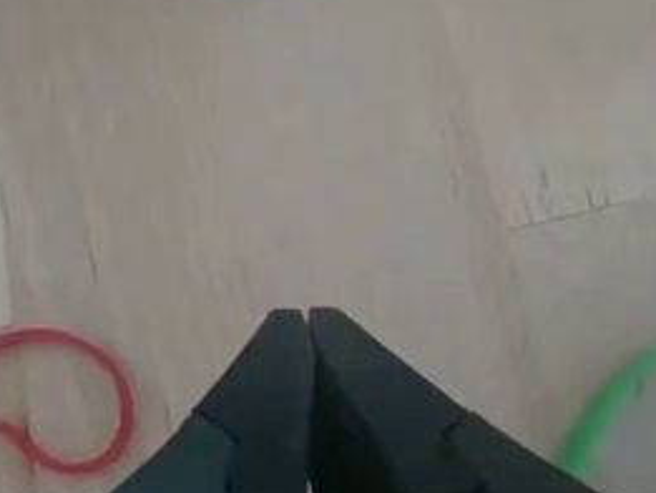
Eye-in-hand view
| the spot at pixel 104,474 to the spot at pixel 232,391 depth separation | 6.1 cm |
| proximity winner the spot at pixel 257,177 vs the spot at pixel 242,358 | the spot at pixel 242,358 |
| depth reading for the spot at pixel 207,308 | 15.0 cm |
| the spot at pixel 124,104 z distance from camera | 16.1 cm |
